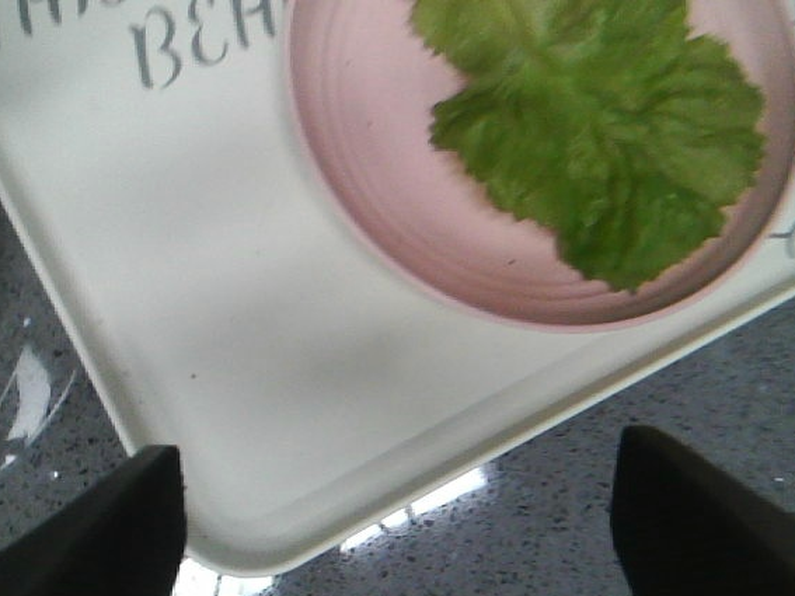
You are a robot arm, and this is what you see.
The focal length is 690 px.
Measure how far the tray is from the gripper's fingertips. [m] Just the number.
0.150
